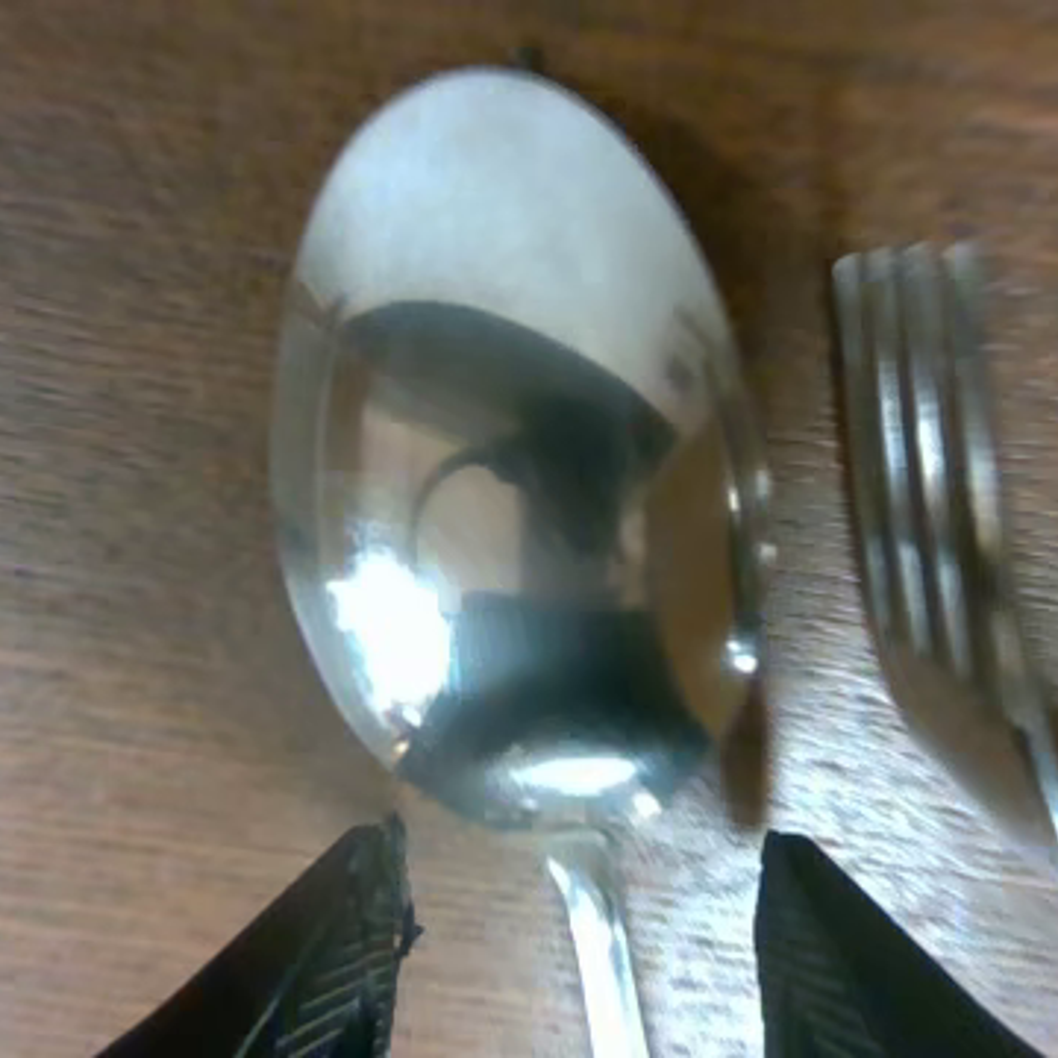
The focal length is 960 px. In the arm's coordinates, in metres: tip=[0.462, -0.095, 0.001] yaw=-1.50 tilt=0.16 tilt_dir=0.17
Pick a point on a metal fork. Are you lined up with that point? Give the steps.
Metal fork: pixel (909, 292)
Going straight down, the gripper lands at: (569, 831)
Gap right in the image ≈ 0.029 m
Gap up in the image ≈ 0.056 m
Image right, in the arm's axes = (cos(yaw), sin(yaw)) = (cos(-1.50), sin(-1.50)) = (0.071, -0.997)
Image up, in the arm's axes = (-sin(yaw), cos(yaw)) = (0.997, 0.071)
Move = gap right × image right + gap up × image up = 0.029 × (0.071, -0.997) + 0.056 × (0.997, 0.071) = (0.058, -0.025) m
New position = tip + move = (0.462, -0.095) + (0.058, -0.025) = (0.520, -0.120) m
Length of the move = √(0.058² + (-0.025)²) = 0.063 m
Lined up (within 0.02 m)? 0.063 ≥ 0.02, so no
